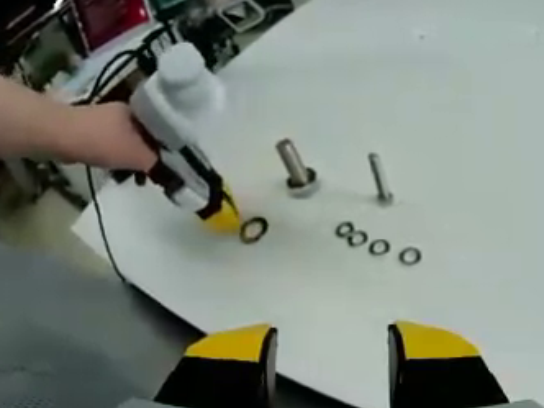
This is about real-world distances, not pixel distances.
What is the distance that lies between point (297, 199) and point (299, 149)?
90 millimetres

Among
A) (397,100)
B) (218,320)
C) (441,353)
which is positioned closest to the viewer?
(441,353)

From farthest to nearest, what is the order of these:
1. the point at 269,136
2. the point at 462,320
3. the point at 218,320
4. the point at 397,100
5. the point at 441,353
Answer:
the point at 269,136
the point at 397,100
the point at 218,320
the point at 462,320
the point at 441,353

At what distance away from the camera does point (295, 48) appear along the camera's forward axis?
2.343ft

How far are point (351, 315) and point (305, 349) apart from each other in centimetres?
4.7

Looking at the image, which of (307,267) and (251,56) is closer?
(307,267)

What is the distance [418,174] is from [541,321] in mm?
196

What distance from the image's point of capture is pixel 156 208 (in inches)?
19.54

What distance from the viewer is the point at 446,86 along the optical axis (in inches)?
16.22

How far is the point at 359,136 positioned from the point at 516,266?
0.25 meters

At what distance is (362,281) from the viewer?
284 millimetres

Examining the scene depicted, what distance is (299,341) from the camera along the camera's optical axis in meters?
0.27

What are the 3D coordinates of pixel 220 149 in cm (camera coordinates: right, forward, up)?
(-8.1, 53.1, 8.3)

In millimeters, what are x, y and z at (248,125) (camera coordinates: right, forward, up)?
(-39, 550, 126)

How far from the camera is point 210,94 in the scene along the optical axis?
270 mm

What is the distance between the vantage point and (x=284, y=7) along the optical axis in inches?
127.72

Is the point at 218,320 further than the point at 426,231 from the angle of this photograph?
Yes

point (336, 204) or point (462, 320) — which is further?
point (336, 204)

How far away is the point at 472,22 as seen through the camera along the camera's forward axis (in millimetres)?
516

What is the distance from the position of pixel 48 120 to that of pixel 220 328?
9.33 inches

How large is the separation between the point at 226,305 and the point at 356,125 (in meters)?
0.28

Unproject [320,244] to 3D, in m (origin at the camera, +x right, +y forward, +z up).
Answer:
(0.046, 0.330, -0.040)

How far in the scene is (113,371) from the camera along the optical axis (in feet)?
1.06
